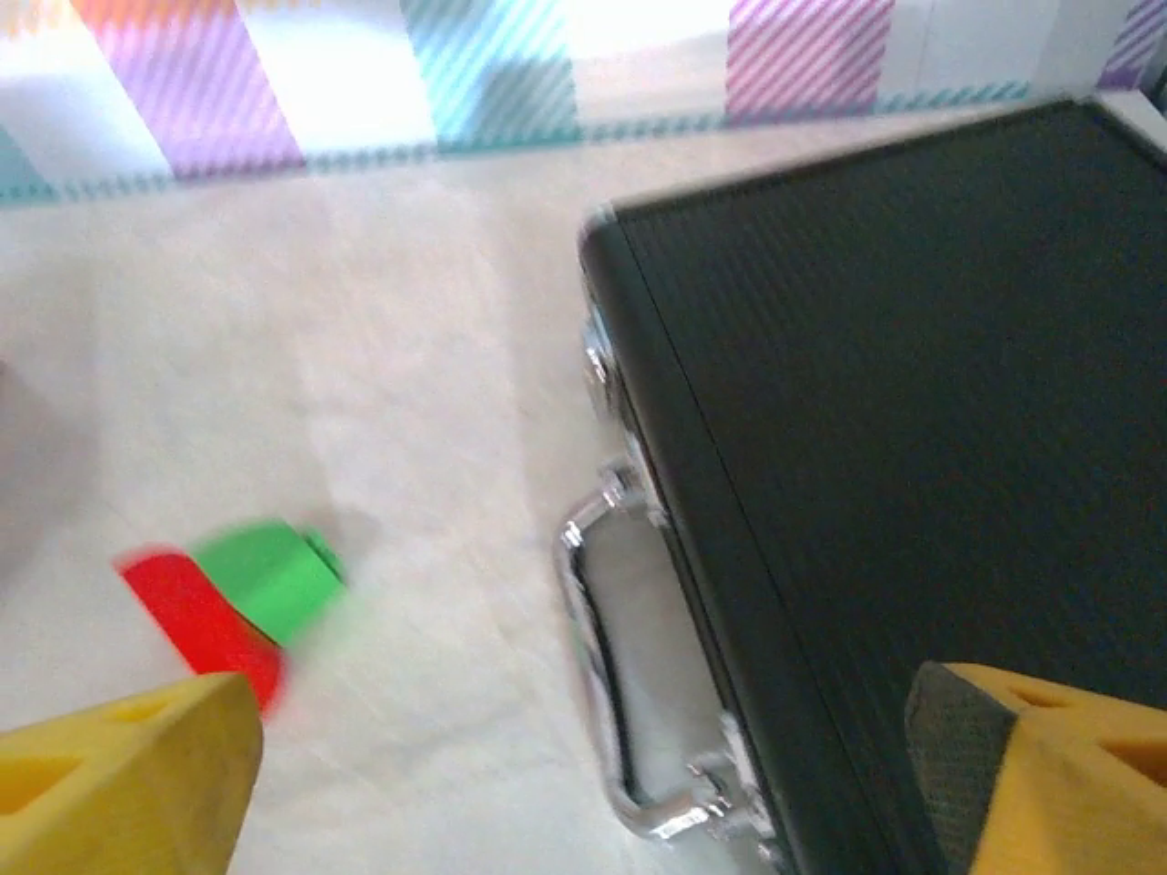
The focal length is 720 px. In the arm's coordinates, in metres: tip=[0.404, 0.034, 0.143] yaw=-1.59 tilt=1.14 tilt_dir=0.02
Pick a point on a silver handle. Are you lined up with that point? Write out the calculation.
Silver handle: at (595, 658)
Spot straight below the gripper: (630, 866)
Error right in the image ≈ -0.007 m
Error up in the image ≈ 0.056 m
Image right, in the arm's axes = (cos(yaw), sin(yaw)) = (cos(-1.59), sin(-1.59)) = (-0.019, -1.000)
Image up, in the arm's axes = (-sin(yaw), cos(yaw)) = (1.000, -0.019)
Move = error right × image right + error up × image up = -0.007 × (-0.019, -1.000) + 0.056 × (1.000, -0.019) = (0.056, 0.006) m
New position = tip + move = (0.404, 0.034) + (0.056, 0.006) = (0.460, 0.040) m
Length of the move = √(0.056² + 0.006²) = 0.056 m
Lined up (within 0.02 m)? 0.056 ≥ 0.02, so no
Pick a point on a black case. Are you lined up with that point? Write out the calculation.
Black case: at (912, 365)
Spot straight below the gripper: (630, 866)
Error right in the image ≈ 0.089 m
Error up in the image ≈ 0.112 m
Image right, in the arm's axes = (cos(yaw), sin(yaw)) = (cos(-1.59), sin(-1.59)) = (-0.019, -1.000)
Image up, in the arm's axes = (-sin(yaw), cos(yaw)) = (1.000, -0.019)
Move = error right × image right + error up × image up = 0.089 × (-0.019, -1.000) + 0.112 × (1.000, -0.019) = (0.110, -0.091) m
New position = tip + move = (0.404, 0.034) + (0.110, -0.091) = (0.514, -0.057) m
Length of the move = √(0.110² + (-0.091)²) = 0.143 m
Lined up (within 0.02 m)? 0.143 ≥ 0.02, so no
